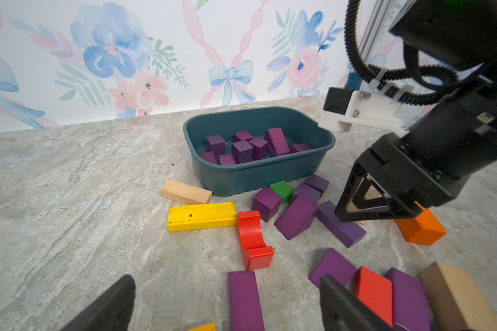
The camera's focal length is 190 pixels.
### Is 'go left' good advice for getting the gripper to the green cube seen at x=280, y=187, judging by the camera view?
no

### Of the gripper's left or right sides in the wrist camera view, which one lacks the yellow bar seen at x=194, y=217?
right

### If the rule is 'grab the red arch block seen at x=257, y=252 unless it is farther from the camera than the green cube seen at x=280, y=187', should the red arch block seen at x=257, y=252 be grabbed?
yes

### For the long purple bar seen at x=410, y=315 to be deleted by the crop, which half of the frame should be trimmed off, right or left?
right

### Is the pixel column number of the purple brick seen at x=348, y=232 higher than that of the image's centre column?
yes

### If I poke the right side of the purple brick seen at x=348, y=232, as seen in the image, does it move closer to the red arch block seen at x=257, y=252?
yes

